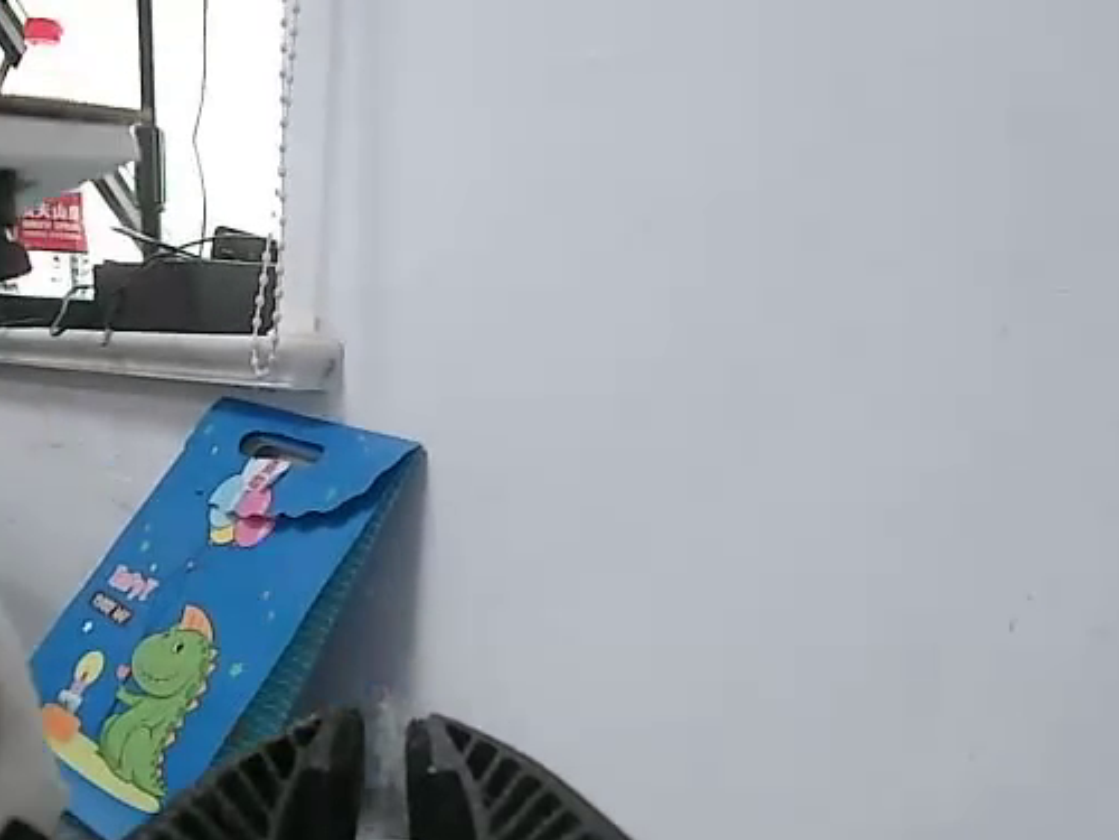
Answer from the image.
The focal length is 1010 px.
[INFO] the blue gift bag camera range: 57 cm
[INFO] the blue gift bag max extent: 26 cm
